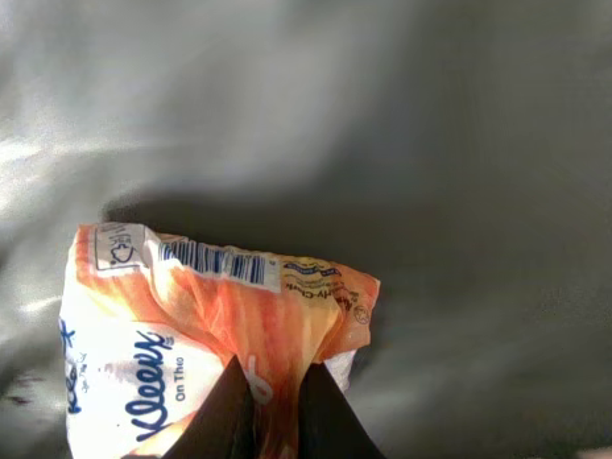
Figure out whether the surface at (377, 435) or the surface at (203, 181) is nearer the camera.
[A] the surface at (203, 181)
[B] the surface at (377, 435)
A
